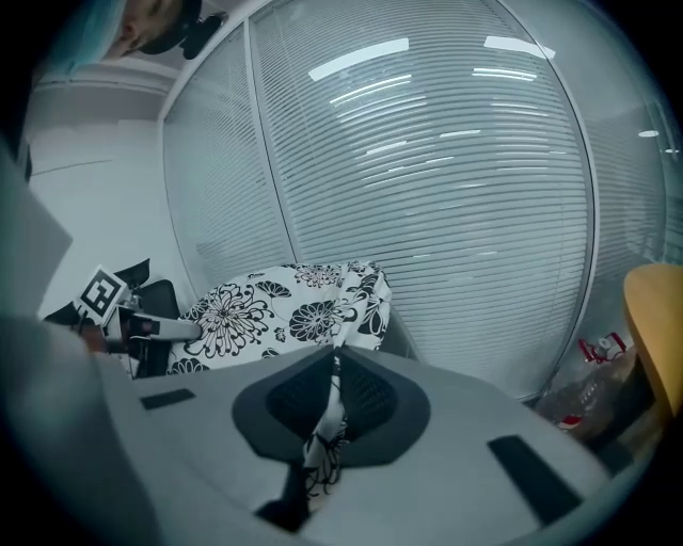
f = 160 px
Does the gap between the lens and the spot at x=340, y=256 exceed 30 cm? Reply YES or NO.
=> YES.
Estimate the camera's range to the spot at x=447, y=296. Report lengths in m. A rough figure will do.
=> Close to 0.50 m.
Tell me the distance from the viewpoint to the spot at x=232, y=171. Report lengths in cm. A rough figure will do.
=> Depth: 61 cm.
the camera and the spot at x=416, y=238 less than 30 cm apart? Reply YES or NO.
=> NO.
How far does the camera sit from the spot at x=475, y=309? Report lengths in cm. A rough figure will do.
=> Around 47 cm.
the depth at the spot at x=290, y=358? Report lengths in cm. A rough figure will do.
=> I'd say 8 cm.
